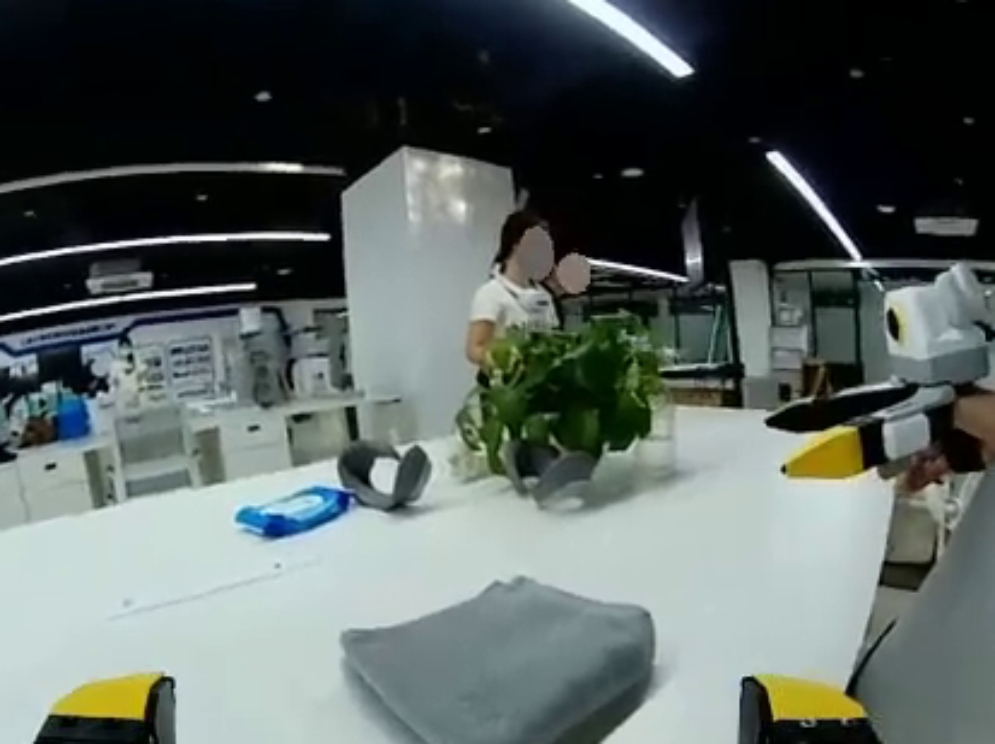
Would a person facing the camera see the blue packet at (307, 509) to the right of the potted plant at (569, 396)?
Yes
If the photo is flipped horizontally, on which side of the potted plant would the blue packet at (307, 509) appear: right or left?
Right
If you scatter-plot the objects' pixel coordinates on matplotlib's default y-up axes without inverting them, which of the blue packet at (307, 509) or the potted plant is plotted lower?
The potted plant
